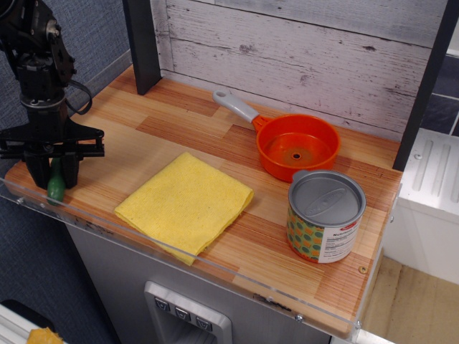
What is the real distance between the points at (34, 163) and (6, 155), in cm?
2.8
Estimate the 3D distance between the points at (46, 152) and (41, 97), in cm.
7.0
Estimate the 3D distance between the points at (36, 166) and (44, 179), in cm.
2.9
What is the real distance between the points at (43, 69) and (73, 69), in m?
0.04
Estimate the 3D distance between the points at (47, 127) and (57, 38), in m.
0.09
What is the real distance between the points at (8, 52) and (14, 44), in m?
0.03
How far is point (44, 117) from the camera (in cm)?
41.0
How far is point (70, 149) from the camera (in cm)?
44.3
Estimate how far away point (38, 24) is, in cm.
33.5
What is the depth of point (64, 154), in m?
0.44
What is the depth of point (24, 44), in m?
0.34
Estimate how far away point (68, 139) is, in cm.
43.3
